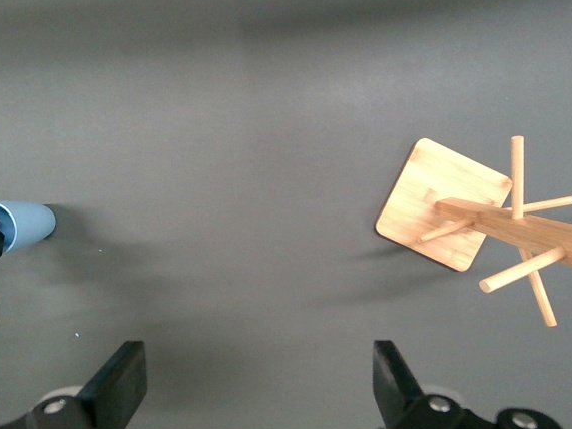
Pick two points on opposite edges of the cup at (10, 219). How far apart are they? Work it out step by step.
Real size ~ 7.0 cm
Edge pixels: (10, 201), (10, 250)
Size in pixels = 250 - 201 = 49 px
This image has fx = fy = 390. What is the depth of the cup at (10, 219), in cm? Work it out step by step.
Distance from the camera = focal length * real size / size in pixels = 390 * 7.0 / 49 = 55.7 cm
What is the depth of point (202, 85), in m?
0.610
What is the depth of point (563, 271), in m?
0.605
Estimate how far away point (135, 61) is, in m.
0.613
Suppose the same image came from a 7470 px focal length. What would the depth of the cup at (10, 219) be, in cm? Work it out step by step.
Distance from the camera = focal length * real size / size in pixels = 7470 * 7.0 / 49 = 1067.1 cm
